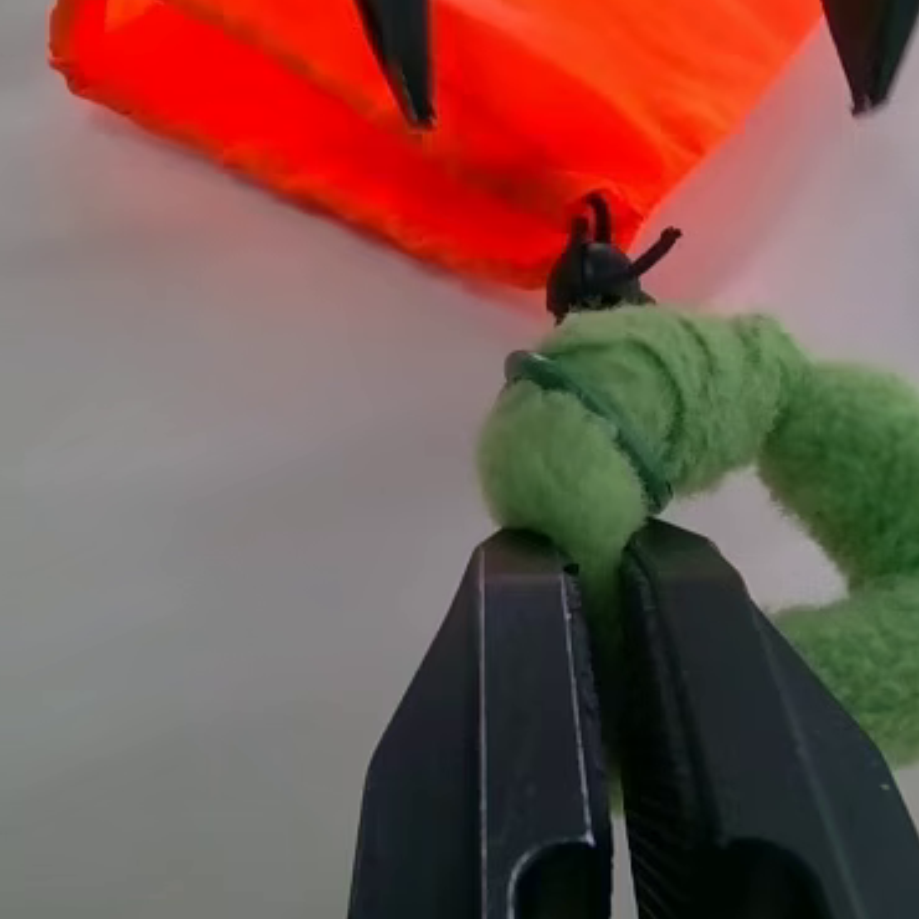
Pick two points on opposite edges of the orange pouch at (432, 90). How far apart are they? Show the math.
True size ≈ 16.3 cm
Edges: (73, 90), (763, 90)
Size in the image = 763 - 73 = 690 px
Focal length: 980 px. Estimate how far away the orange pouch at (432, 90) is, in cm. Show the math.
Depth = focal length * true size / size in the image = 980 * 16.3 / 690 = 23.2 cm
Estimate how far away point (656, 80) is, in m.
0.221
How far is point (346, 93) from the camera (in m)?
0.205
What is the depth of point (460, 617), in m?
0.074
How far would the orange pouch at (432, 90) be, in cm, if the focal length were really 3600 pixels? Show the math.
Depth = focal length * true size / size in the image = 3600 * 16.3 / 690 = 85.0 cm
